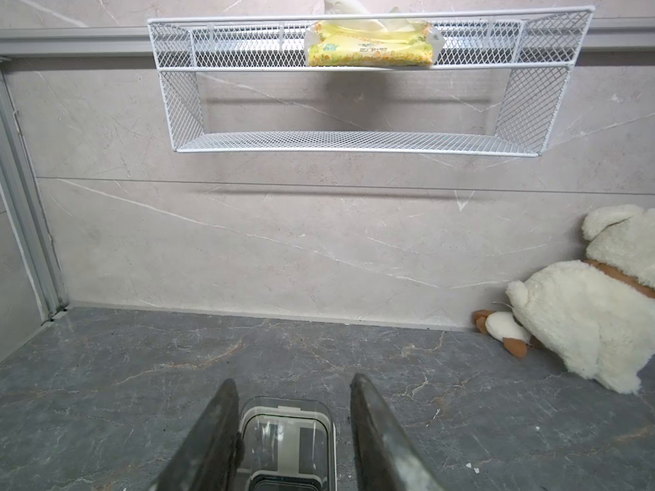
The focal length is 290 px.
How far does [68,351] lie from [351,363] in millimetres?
437

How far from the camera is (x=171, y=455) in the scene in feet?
1.003

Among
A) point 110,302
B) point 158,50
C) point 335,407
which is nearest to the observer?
point 158,50

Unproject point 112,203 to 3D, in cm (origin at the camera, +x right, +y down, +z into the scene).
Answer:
(-38.8, -7.2, 47.8)

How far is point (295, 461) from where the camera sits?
0.930ft

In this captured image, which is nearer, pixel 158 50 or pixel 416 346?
pixel 158 50

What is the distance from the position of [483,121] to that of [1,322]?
84.5 cm

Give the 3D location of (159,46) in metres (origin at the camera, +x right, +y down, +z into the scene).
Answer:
(-0.187, -0.207, 0.294)

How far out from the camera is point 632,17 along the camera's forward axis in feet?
1.289

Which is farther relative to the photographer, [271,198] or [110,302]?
[110,302]

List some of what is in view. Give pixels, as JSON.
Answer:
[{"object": "clear cup", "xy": [285, 446]}]

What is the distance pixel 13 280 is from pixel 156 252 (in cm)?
25.4

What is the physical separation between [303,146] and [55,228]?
1.710 feet

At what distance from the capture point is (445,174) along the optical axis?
467mm

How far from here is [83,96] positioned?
414mm

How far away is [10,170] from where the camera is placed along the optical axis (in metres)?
0.425

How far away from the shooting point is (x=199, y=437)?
0.071 meters

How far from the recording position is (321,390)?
15.63 inches
